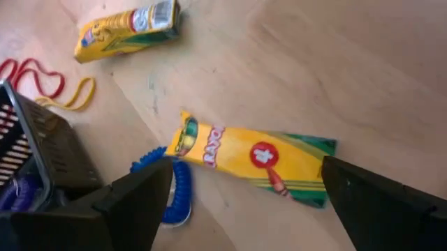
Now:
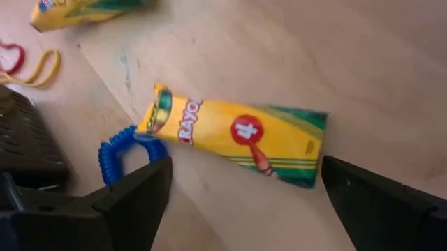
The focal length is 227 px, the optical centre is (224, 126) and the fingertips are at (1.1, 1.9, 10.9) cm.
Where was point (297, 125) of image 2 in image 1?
[308, 151]
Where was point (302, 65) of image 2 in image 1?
[312, 93]
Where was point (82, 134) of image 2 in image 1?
[114, 154]
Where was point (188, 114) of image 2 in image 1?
[212, 140]
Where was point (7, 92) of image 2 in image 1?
[49, 114]
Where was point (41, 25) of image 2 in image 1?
[82, 58]
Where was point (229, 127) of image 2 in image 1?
[248, 153]
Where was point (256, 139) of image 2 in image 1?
[272, 163]
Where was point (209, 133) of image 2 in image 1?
[231, 157]
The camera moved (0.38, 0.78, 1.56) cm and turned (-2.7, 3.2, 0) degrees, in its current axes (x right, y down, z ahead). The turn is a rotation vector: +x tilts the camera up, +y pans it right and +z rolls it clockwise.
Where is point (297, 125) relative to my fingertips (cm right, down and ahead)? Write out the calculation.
In image 1: (308, 151)
Lens distortion: small
Without the rotation = (308, 151) rotated by (2.7, -3.2, 0) degrees = (294, 140)
Shift in y = 140 − 125 = 15 px
Pixels from centre = 140 − 126 = 14 px
Depth = (focal length × move down − pixels from centre × move ahead) ÷ shift = (227 × 0.78 − 14 × 1.56) ÷ 15 = (177.06 − 21.84) ÷ 15 = 155.22 ÷ 15 = 10.3 cm
Right of the camera = (x − centre x) × depth ÷ focal length = (297 − 224) × 10.3 ÷ 227 = 3.3 cm
Down from the camera = (y − centre y) × depth ÷ focal length = (125 − 126) × 10.3 ÷ 227 = 0.0 cm
Offset = (right, down, depth) − fingertips = (3.3, 0.0, 10.3) − (1.1, 1.9, 10.9) = (2.2, -1.9, -0.6) cm
If I closed now, would that point be between the fingertips? no
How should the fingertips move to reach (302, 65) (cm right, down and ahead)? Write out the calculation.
In image 1: (312, 93)
Lens distortion: small
Without the rotation = (312, 93) rotated by (2.7, -3.2, 0) degrees = (298, 83)
Shift in y = 83 − 65 = 18 px
Pixels from centre = 83 − 126 = -43 px
Depth = (focal length × move down − pixels from centre × move ahead) ÷ shift = (227 × 0.78 − (-43) × 1.56) ÷ 18 = (177.06 − (-67.08)) ÷ 18 = 244.14 ÷ 18 = 13.6 cm
Right of the camera = (x − centre x) × depth ÷ focal length = (302 − 224) × 13.6 ÷ 227 = 4.7 cm
Down from the camera = (y − centre y) × depth ÷ focal length = (65 − 126) × 13.6 ÷ 227 = -3.7 cm
Offset = (right, down, depth) − fingertips = (4.7, -3.7, 13.6) − (1.1, 1.9, 10.9) = (3.6, -5.6, 2.7) cm
If I closed now, would that point be between the fingertips? no
